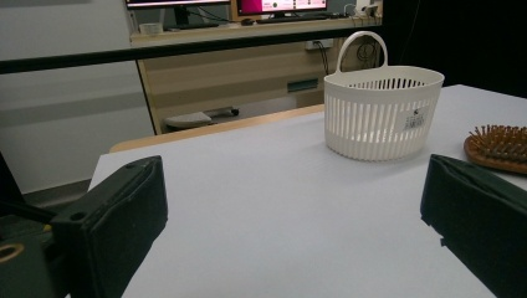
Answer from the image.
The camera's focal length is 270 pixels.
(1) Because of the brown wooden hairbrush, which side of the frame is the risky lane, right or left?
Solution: right
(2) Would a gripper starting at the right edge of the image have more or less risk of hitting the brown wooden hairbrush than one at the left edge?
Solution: more
